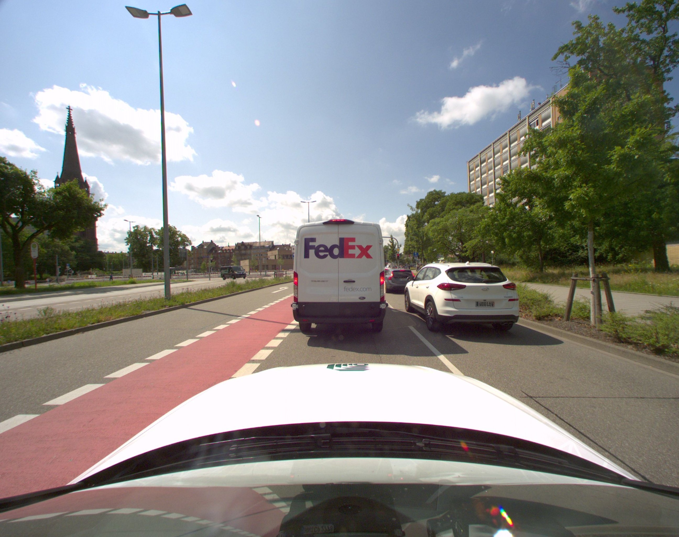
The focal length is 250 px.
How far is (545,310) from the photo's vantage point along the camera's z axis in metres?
6.73

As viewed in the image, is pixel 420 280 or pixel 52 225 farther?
pixel 52 225

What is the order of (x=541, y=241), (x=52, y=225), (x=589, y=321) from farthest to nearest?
(x=52, y=225)
(x=541, y=241)
(x=589, y=321)

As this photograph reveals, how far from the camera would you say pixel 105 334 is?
5.91 m

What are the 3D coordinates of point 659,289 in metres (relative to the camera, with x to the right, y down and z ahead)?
(11.77, 0.84, 9.48)

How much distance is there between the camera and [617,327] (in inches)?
184

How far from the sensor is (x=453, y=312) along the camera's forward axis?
5.45 meters

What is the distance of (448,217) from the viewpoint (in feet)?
103

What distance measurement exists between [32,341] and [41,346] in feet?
1.19

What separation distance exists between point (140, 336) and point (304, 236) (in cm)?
445

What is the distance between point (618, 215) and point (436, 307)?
587 inches

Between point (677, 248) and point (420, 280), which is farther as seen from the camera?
point (677, 248)

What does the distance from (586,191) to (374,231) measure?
5.04m

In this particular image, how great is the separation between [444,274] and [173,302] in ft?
32.1

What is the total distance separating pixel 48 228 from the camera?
2242 cm

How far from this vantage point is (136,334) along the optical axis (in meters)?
5.98

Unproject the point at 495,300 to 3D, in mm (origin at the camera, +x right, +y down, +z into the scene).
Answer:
(3213, 711, 5397)

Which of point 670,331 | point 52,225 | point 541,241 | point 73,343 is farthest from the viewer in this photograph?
point 52,225

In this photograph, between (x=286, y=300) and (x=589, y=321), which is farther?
(x=286, y=300)

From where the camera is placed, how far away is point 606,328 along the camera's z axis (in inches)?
191

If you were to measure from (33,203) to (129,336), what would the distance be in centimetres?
2758

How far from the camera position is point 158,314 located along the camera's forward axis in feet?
27.8

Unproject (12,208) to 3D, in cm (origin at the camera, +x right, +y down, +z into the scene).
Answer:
(-2700, -468, 2066)
